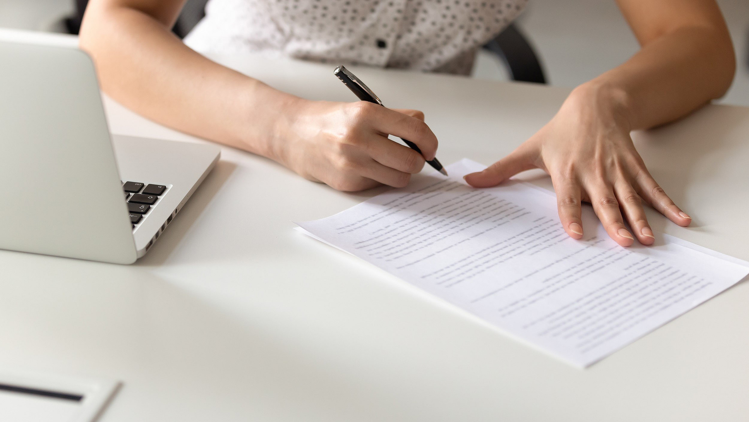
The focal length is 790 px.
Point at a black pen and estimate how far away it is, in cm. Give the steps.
Position in the image: (374, 99)
Edge pixels: (336, 67), (446, 174)
Span in pixels = √((446 - 336)² + (174 - 67)²) = 153 px
Actual span ≈ 13.0 cm
Depth = focal length · actual span / span in pixels = 790 · 13.0 / 153 = 67.1 cm
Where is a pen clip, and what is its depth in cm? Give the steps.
Position in the image: (356, 81)
Edge pixels: (336, 67), (382, 104)
Span in pixels = √((382 - 336)² + (104 - 67)²) = 59 px
Actual span ≈ 4.9 cm
Depth = focal length · actual span / span in pixels = 790 · 4.9 / 59 = 65.6 cm
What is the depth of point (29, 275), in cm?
56.2
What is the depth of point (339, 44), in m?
0.969
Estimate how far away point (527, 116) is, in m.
0.832
